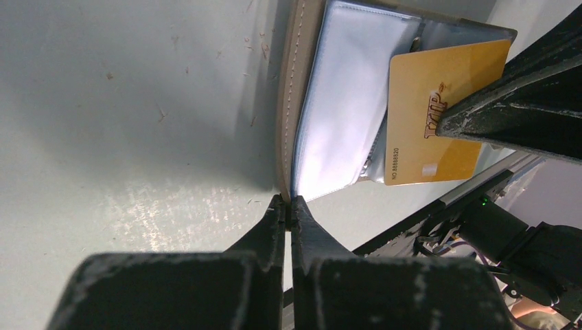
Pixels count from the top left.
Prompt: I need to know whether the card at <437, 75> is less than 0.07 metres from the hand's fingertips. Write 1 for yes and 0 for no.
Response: 0

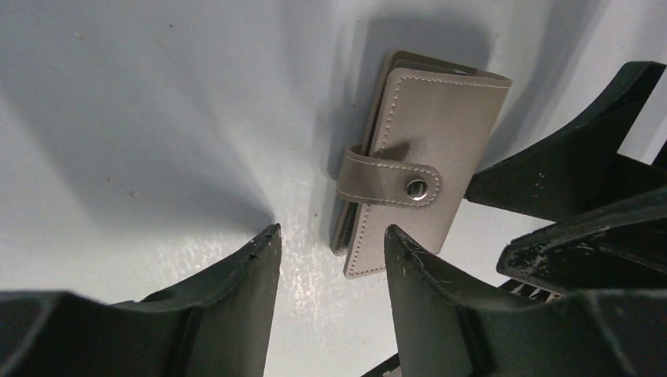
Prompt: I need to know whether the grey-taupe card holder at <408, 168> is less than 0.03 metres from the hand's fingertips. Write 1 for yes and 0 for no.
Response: 0

